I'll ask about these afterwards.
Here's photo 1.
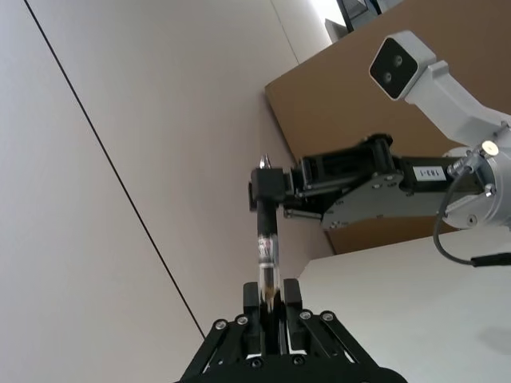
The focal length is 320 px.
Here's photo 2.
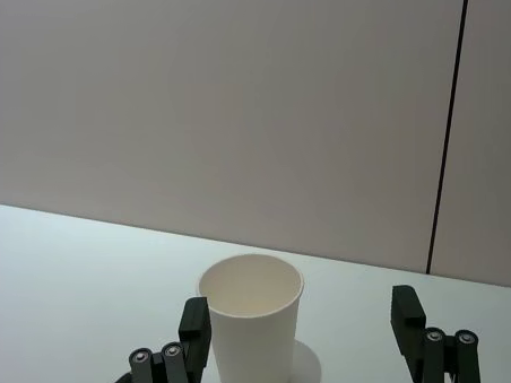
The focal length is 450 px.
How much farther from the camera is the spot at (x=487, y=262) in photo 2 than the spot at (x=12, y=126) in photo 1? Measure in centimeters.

11.7 cm.

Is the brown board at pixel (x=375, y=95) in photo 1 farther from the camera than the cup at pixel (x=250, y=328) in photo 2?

Yes.

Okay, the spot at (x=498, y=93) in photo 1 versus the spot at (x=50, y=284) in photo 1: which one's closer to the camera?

The spot at (x=50, y=284) in photo 1.

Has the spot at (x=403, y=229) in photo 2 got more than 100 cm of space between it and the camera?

No.

